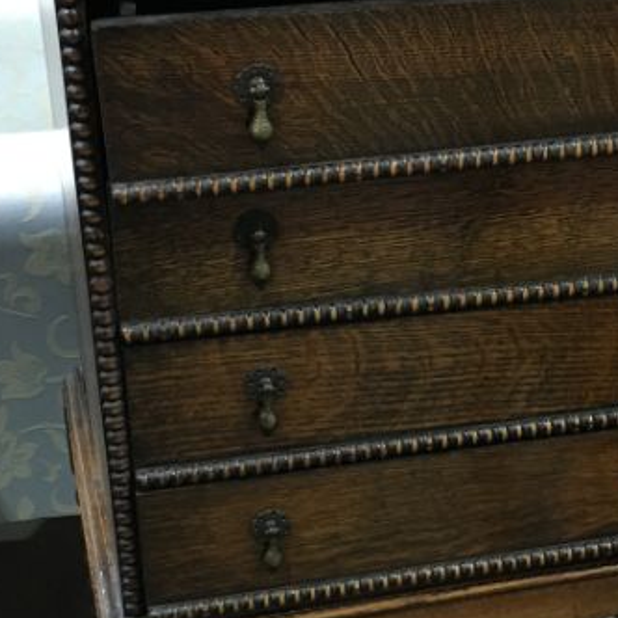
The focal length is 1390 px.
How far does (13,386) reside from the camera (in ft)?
5.36

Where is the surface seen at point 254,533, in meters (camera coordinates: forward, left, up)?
(1.09, 0.04, -0.18)

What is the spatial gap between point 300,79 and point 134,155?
0.39 ft

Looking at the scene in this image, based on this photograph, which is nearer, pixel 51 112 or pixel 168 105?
pixel 168 105

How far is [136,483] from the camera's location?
1.04 meters

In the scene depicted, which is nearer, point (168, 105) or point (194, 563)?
point (168, 105)

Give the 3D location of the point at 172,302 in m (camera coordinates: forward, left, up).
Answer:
(0.98, 0.09, 0.00)

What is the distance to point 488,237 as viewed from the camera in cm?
102

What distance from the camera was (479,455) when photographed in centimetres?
111

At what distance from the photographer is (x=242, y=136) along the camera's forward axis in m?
0.94

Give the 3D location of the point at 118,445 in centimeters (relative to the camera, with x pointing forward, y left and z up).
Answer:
(103, 14, -10)

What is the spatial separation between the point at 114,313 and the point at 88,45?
0.60 ft

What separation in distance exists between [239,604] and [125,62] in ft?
1.45

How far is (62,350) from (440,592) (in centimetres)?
63

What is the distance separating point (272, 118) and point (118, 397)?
0.75 ft

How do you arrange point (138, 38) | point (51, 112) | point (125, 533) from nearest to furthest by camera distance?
point (138, 38) → point (125, 533) → point (51, 112)

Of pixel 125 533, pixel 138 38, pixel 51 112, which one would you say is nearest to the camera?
pixel 138 38

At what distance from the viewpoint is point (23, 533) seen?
2179 mm

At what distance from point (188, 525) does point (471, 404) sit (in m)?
0.24

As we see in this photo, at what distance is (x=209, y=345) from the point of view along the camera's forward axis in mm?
1006

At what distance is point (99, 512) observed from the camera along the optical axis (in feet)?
4.03

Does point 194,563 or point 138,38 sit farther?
point 194,563

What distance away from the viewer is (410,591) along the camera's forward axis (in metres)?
1.15
